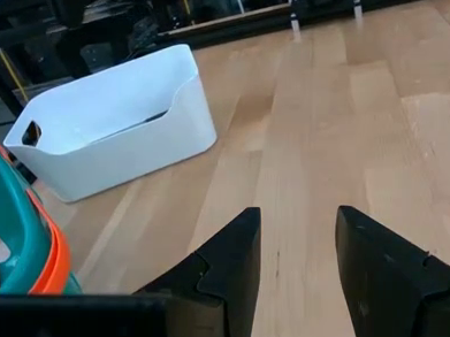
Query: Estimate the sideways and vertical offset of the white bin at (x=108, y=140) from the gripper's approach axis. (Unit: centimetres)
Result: 16.1cm left and 4.8cm down
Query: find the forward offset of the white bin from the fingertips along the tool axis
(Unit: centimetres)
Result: 24.1cm
